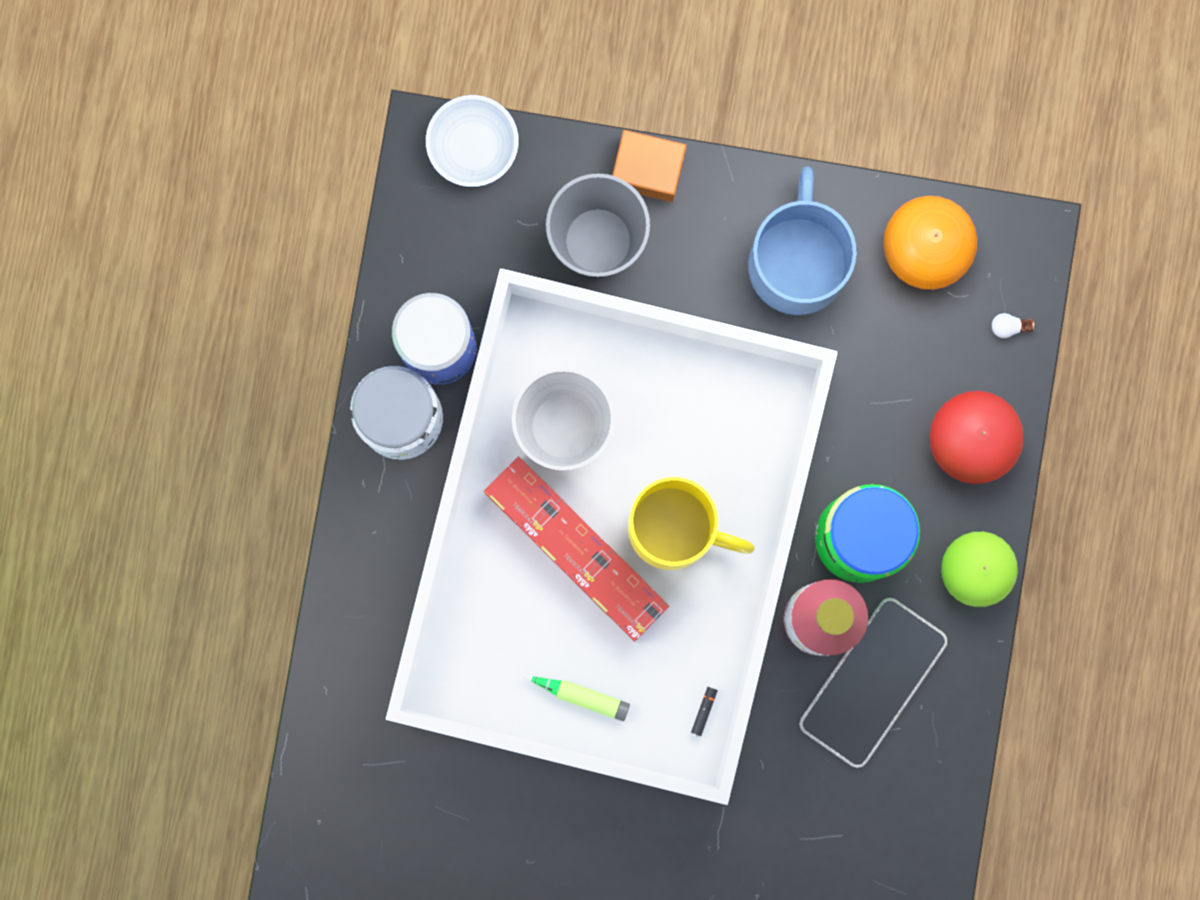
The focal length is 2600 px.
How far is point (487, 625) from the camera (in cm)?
229.7
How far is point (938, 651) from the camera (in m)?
2.29
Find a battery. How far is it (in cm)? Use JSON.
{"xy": [704, 711], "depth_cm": 228.0}
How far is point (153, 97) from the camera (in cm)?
310.1
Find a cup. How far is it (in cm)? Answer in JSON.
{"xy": [597, 224], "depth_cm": 232.5}
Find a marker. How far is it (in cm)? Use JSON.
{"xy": [583, 697], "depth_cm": 227.5}
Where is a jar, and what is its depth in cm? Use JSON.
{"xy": [867, 534], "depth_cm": 217.3}
